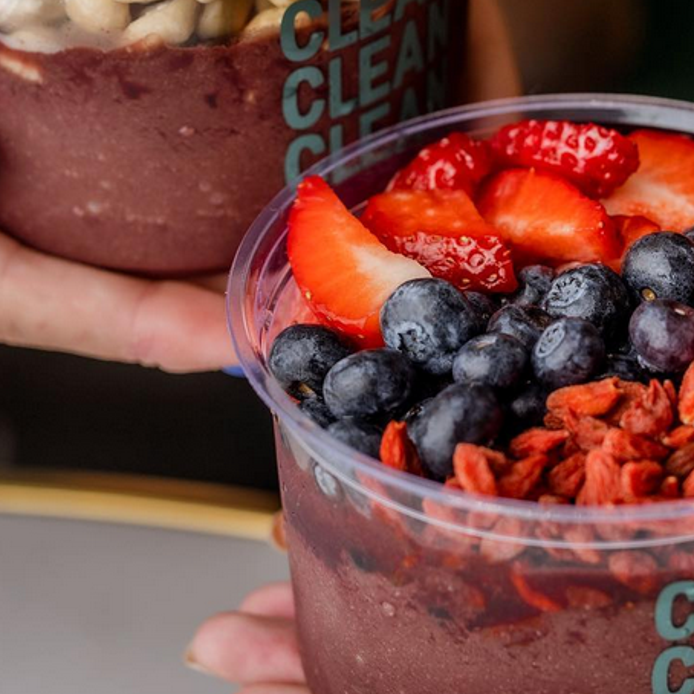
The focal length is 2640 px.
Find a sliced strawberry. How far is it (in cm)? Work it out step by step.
Location: (343, 263)
Opposite edges: (300, 181), (382, 343)
Span in pixels = sqrt((382 - 300)^2 + (343 - 181)^2) = 182 px
Actual span ≈ 3.0 cm
Depth = focal length * actual span / span in pixels = 2640 * 3.0 / 182 = 43.5 cm
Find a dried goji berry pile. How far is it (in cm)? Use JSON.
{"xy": [684, 430], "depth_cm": 39.1}
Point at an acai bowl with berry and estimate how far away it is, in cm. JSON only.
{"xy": [584, 444], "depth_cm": 39.1}
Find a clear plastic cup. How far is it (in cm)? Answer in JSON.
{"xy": [583, 590], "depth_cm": 39.0}
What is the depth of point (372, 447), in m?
0.40
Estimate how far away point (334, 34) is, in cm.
46.7
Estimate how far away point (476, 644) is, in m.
0.40
